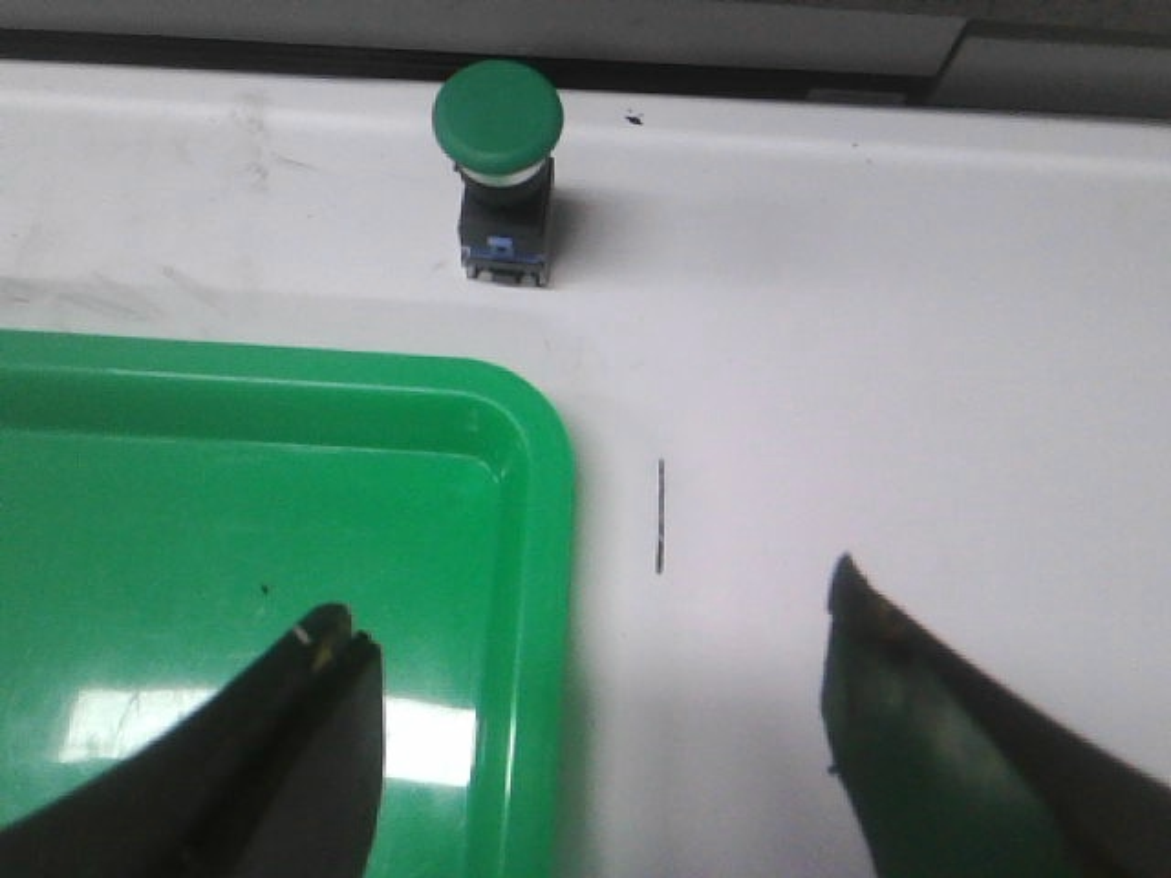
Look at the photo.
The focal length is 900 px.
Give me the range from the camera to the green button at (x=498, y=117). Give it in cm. 26cm
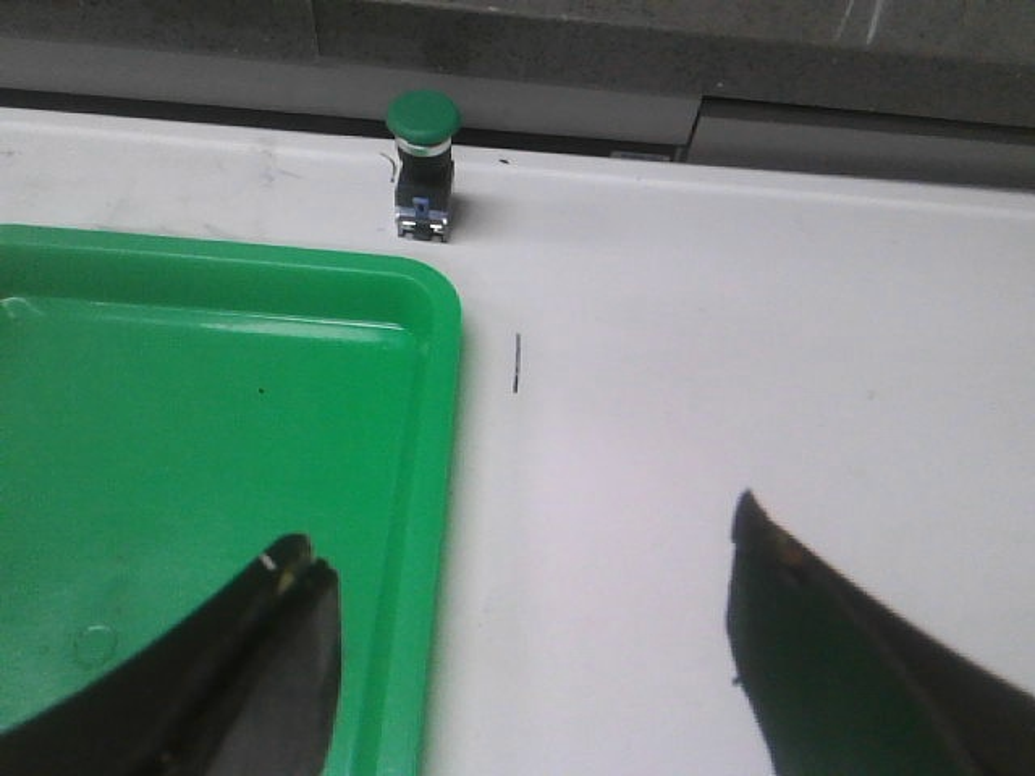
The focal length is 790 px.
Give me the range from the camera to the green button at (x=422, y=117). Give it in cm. 40cm
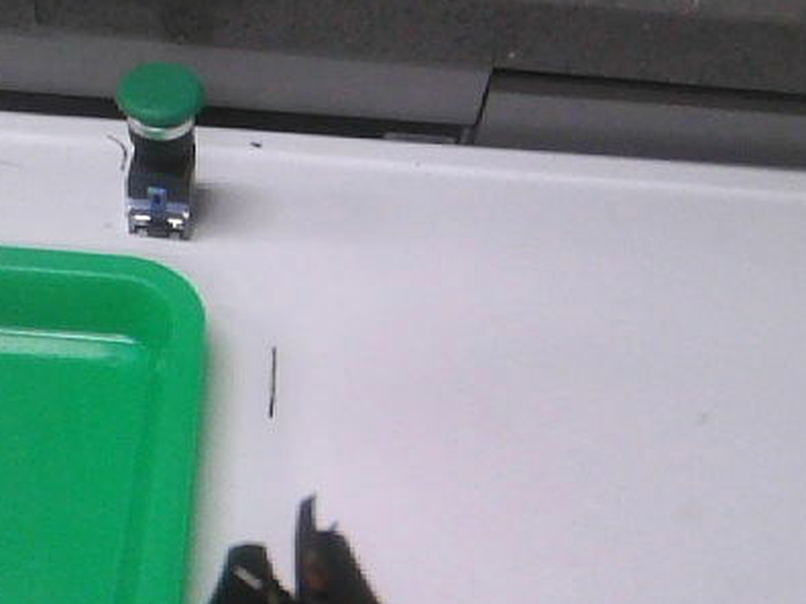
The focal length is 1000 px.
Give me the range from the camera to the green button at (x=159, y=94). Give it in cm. 43cm
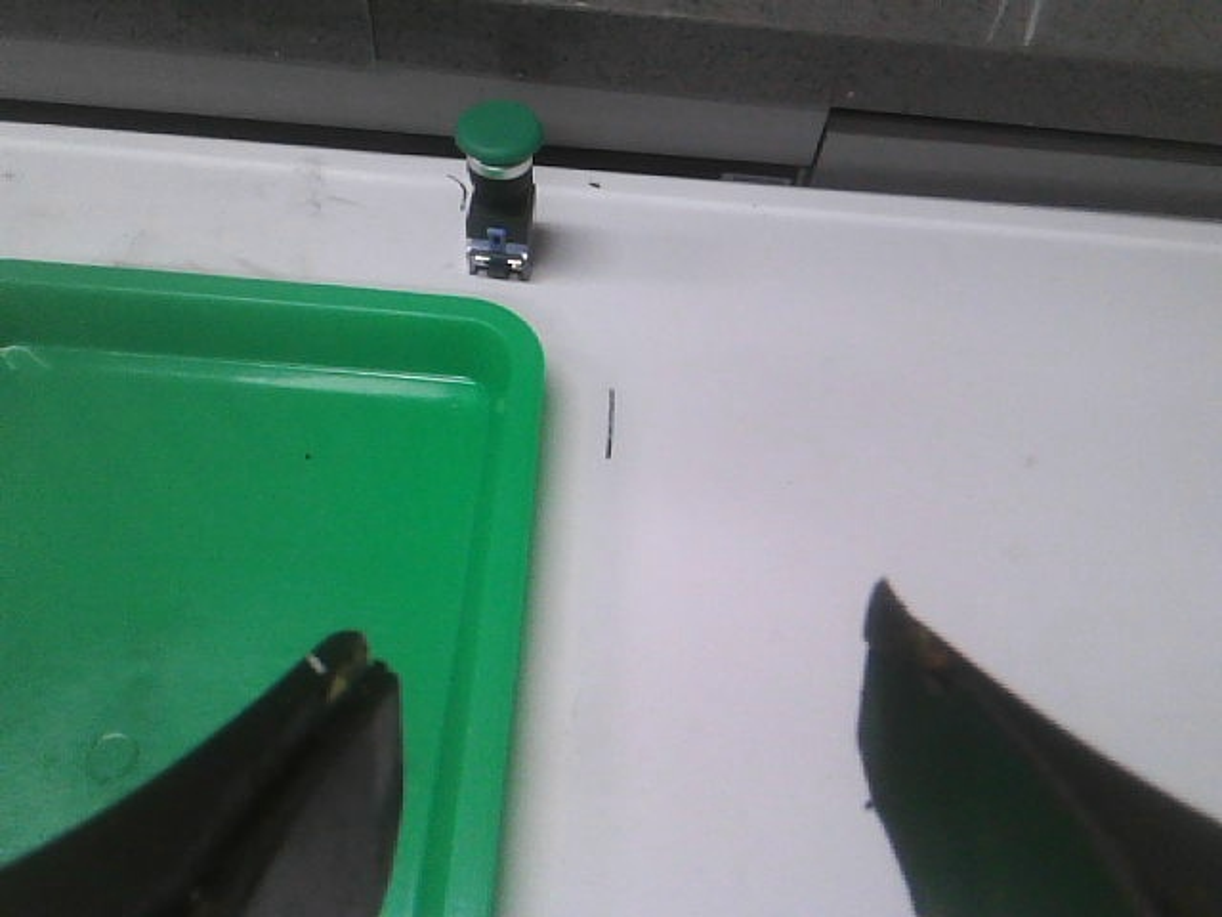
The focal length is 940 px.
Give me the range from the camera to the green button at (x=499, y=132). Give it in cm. 40cm
